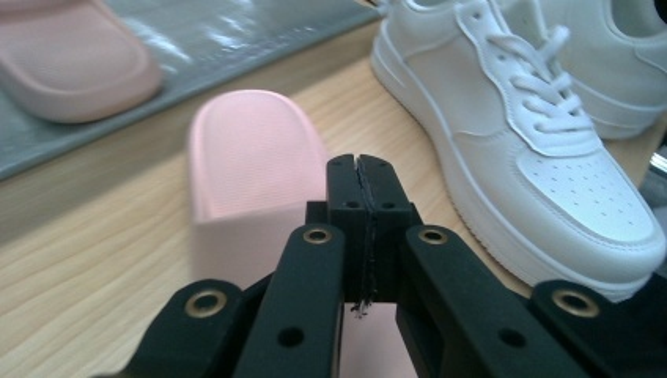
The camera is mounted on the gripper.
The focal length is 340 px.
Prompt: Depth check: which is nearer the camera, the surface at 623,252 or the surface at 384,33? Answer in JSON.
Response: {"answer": "surface at 623,252"}

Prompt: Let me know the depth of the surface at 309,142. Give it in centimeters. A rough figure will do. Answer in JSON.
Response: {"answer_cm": 22}

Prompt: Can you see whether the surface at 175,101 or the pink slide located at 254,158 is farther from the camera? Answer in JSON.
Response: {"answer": "surface at 175,101"}

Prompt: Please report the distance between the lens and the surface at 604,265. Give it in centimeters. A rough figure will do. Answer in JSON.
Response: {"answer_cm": 18}

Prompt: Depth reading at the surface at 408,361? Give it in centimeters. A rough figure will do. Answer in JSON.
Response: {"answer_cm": 18}

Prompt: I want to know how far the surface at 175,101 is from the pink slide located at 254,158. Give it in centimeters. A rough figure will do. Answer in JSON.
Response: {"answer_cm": 10}

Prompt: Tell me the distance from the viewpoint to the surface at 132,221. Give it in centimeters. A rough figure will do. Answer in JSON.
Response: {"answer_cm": 20}

